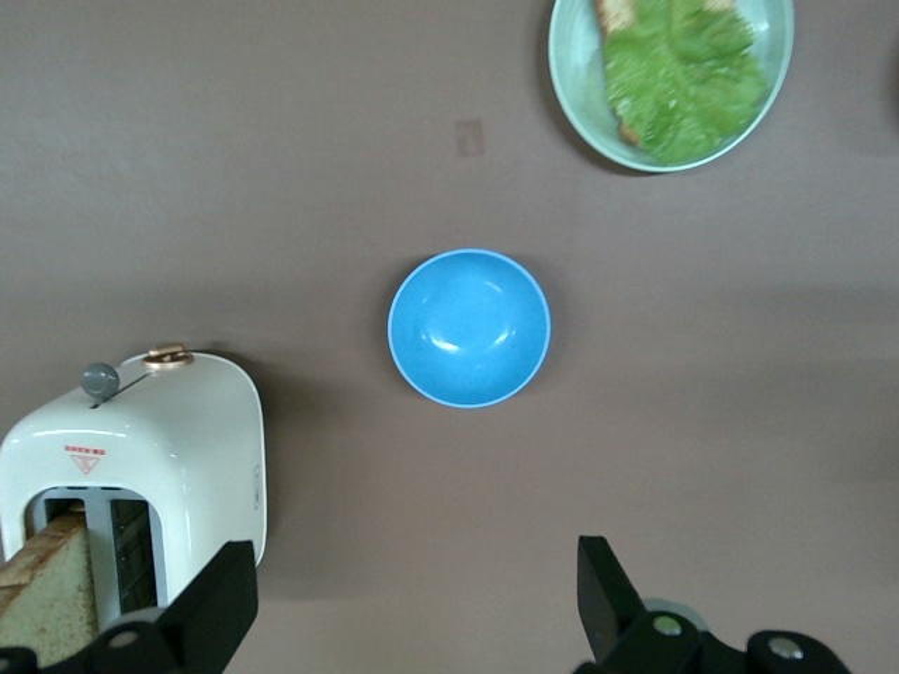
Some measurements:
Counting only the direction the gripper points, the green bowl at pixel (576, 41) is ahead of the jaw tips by 12.2in.
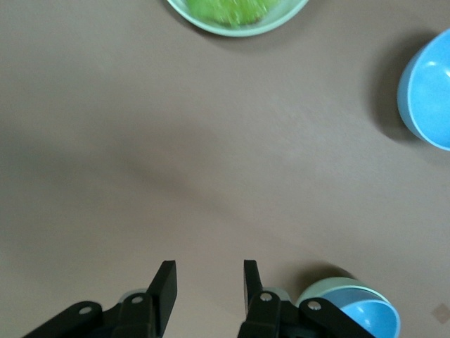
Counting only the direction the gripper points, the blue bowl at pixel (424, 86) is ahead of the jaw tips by 7.0in.
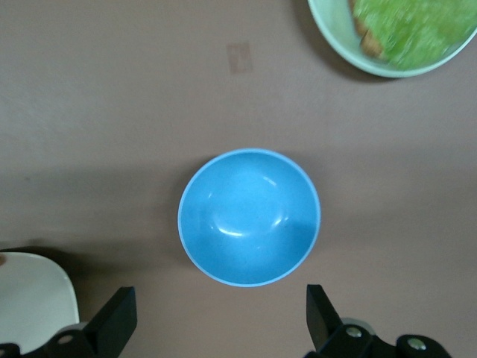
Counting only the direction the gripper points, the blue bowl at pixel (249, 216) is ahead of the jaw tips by 6.0in.
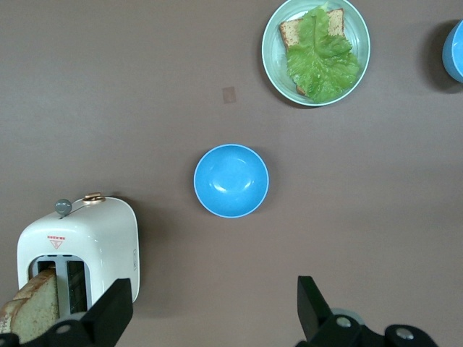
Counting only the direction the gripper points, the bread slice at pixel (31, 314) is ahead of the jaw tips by 7.8in.
